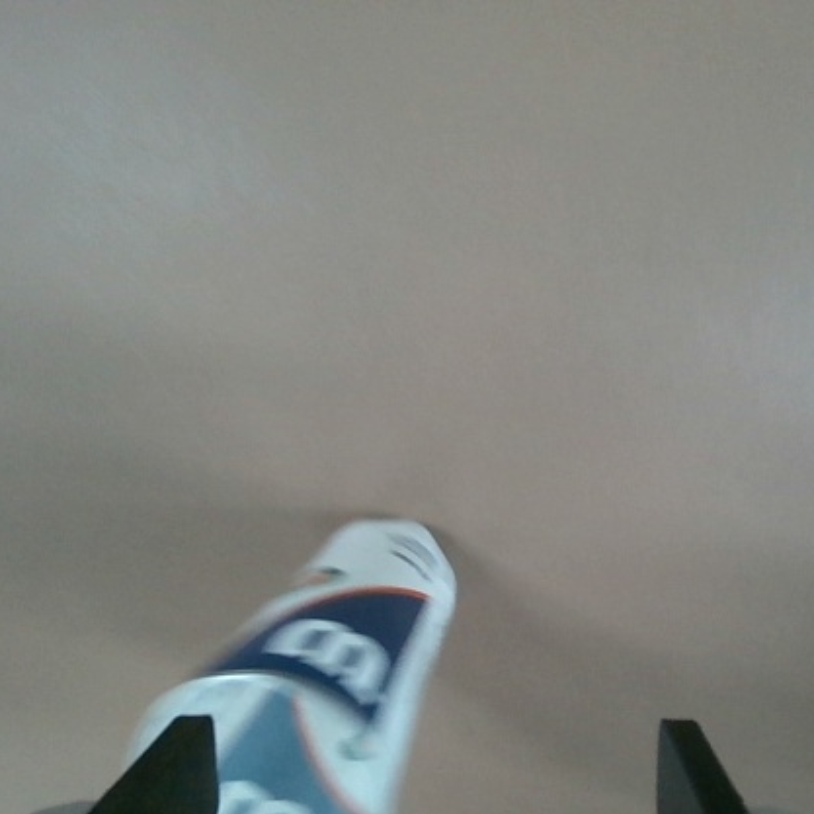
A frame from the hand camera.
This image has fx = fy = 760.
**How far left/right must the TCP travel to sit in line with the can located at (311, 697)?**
Left: 4.0 cm

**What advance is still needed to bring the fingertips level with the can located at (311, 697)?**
5.6 cm

